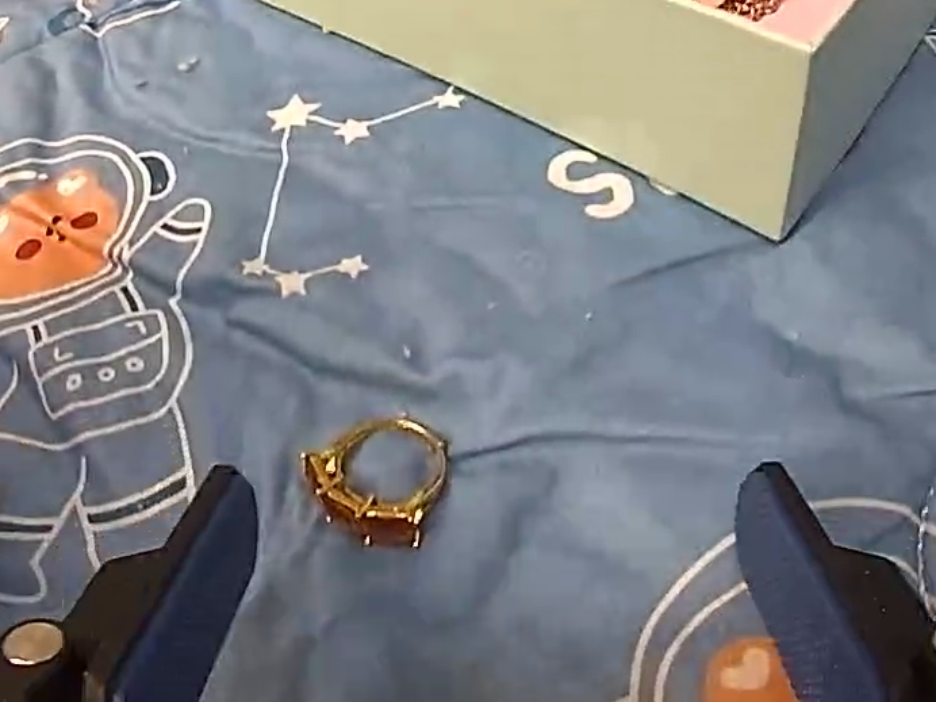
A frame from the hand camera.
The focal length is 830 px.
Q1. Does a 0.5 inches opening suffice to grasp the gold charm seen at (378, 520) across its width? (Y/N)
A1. N

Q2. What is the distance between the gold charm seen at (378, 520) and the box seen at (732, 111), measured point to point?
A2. 3.8 inches

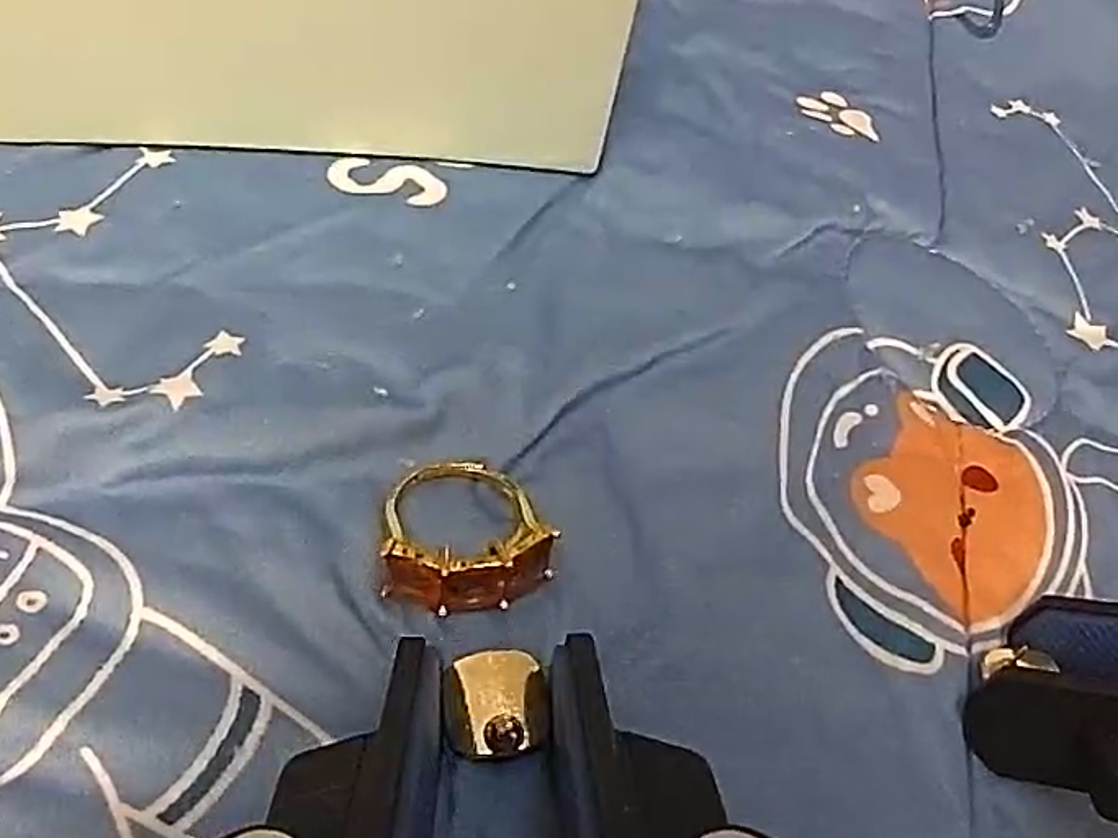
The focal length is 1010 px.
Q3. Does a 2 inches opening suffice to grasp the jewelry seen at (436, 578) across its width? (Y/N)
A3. Y

